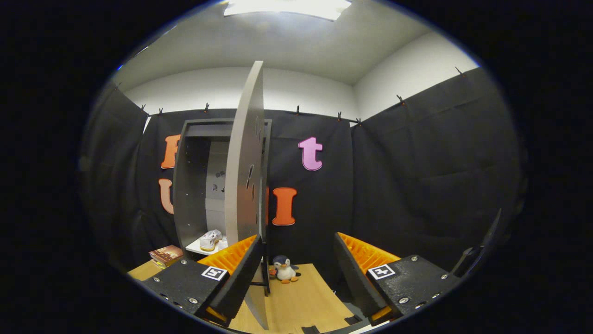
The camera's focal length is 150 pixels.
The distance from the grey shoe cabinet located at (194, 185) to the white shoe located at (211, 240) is 296 mm.
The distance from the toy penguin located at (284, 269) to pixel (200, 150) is 831 mm.
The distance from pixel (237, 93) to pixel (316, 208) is 1509 mm.
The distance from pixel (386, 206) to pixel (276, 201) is 687 mm.
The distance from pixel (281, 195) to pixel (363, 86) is 1878 mm.
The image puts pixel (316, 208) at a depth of 996 mm.
